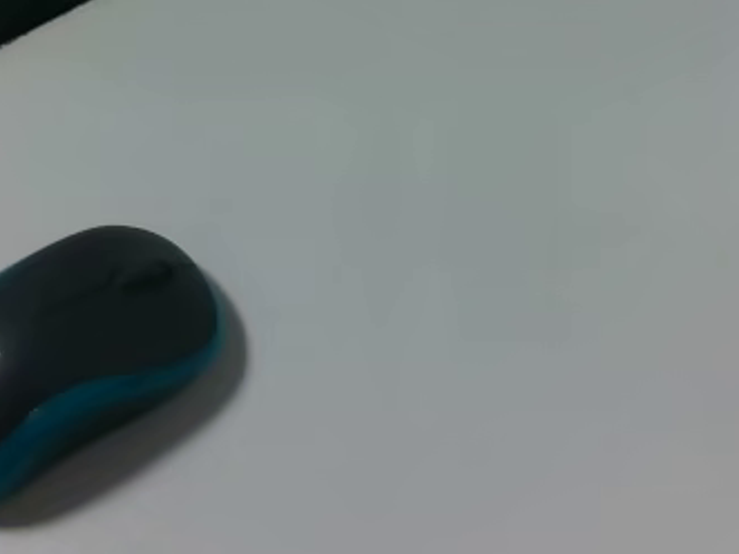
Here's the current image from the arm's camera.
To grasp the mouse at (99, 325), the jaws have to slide left.
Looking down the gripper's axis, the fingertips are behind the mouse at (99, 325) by 23 cm.
